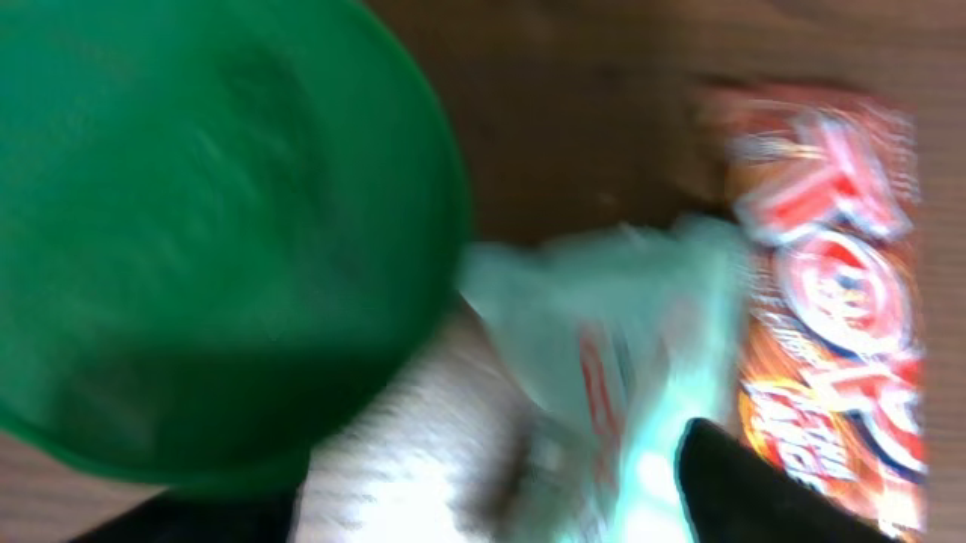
### Horizontally, is the pale green plastic packet at (609, 309) to the left or right of the gripper in the frame?
Right.

### To place the pale green plastic packet at (609, 309) at the red packet at (817, 141), which direction across the image would it travel, left or right?
Right.

### The red packet at (817, 141) doesn't move. Which direction in the frame, up or down, does the pale green plastic packet at (609, 309) have to travel to reach it?
Up.

